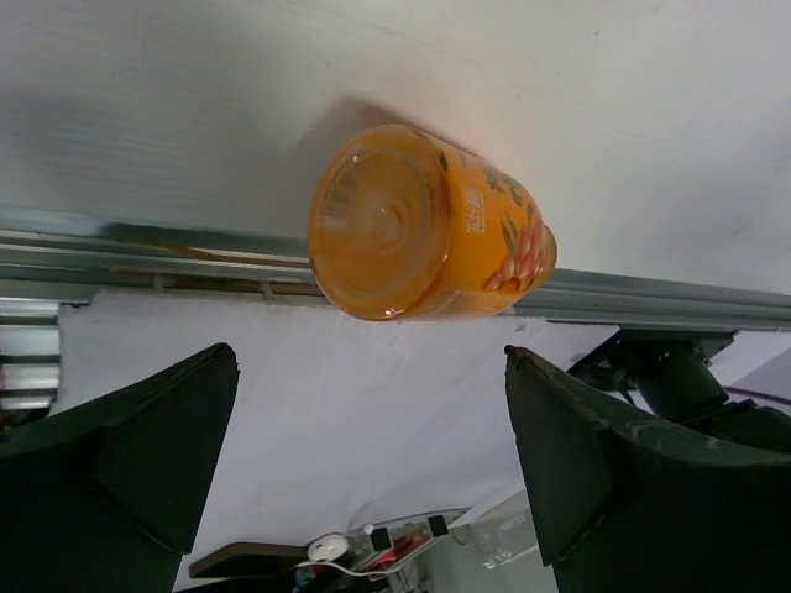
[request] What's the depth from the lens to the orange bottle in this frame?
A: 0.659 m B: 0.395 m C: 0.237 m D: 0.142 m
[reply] D: 0.142 m
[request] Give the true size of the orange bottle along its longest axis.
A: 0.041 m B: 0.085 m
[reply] B: 0.085 m
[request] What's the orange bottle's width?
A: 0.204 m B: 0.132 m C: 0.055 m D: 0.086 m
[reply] C: 0.055 m
